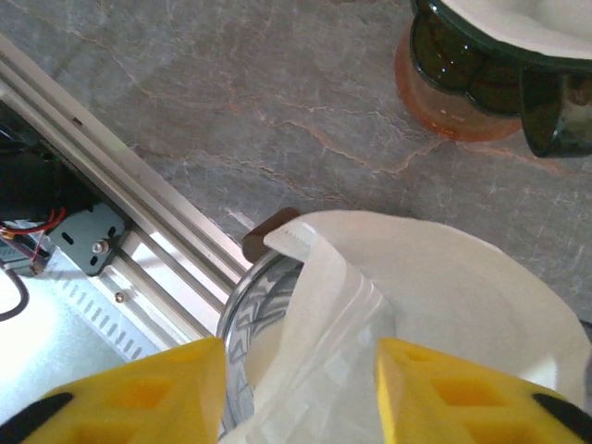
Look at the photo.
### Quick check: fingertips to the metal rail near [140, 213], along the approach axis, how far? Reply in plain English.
To be level with the metal rail near [140, 213], the gripper must still advance 9 in.

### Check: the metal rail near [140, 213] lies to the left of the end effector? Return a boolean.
true

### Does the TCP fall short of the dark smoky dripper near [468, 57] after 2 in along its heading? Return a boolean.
true

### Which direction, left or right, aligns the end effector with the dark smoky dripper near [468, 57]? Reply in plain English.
To center on the dark smoky dripper near [468, 57], the arm must translate right.

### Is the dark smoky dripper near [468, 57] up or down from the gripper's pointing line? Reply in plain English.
In the gripper's frame, the vertical direction toward the dark smoky dripper near [468, 57] is up.

